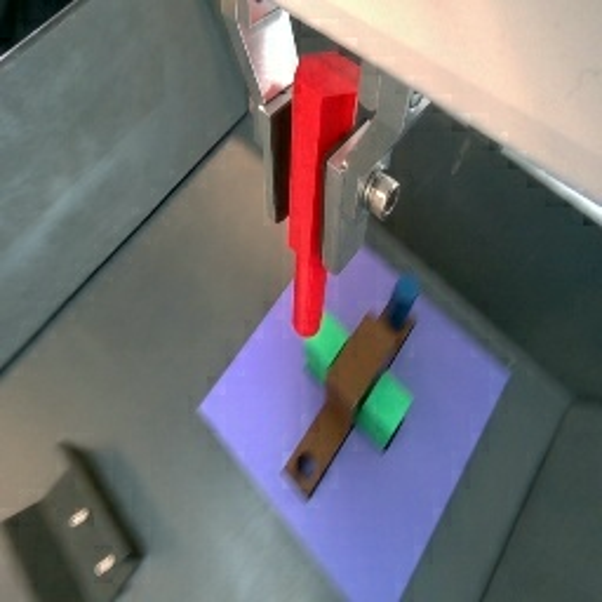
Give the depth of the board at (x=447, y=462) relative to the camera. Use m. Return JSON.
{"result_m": 0.351}
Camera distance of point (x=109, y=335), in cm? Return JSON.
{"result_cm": 47.6}
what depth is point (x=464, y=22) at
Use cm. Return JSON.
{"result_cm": 6.1}
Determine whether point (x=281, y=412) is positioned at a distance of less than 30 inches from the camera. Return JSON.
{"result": true}
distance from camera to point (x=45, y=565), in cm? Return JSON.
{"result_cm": 36.9}
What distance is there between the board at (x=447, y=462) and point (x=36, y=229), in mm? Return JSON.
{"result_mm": 528}
